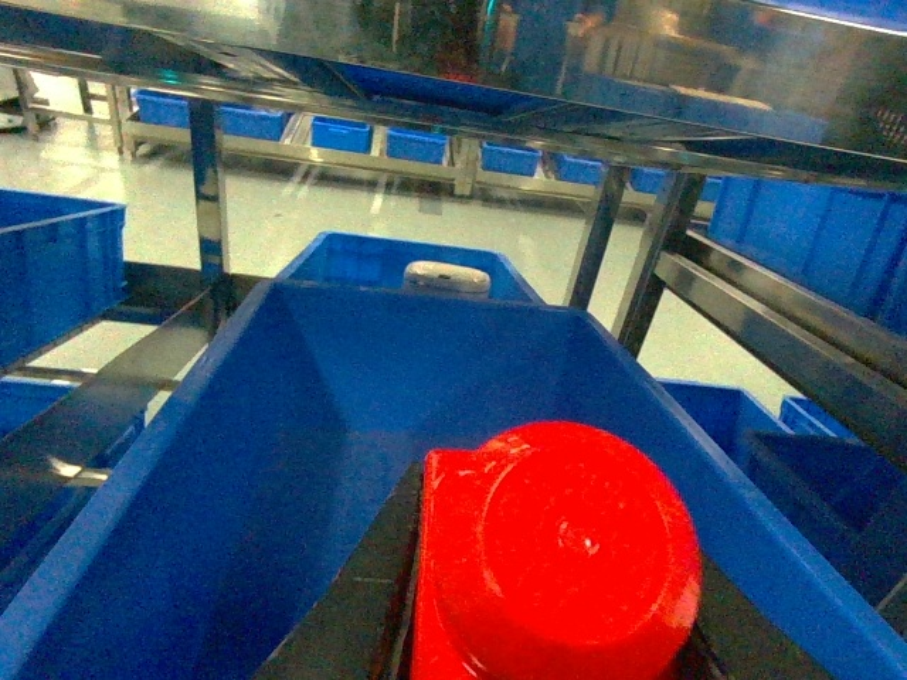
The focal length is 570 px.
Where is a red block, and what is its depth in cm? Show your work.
Position in the image: (553, 553)
Edge pixels: (418, 550), (699, 550)
Span in the image = 699 − 418 = 281 px
Real span ≈ 3.3 cm
Depth = focal length × real span ÷ span in the image = 570 × 3.3 ÷ 281 = 6.7 cm
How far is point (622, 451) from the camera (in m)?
0.072
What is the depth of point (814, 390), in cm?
58.8
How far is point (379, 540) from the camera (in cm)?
7.4
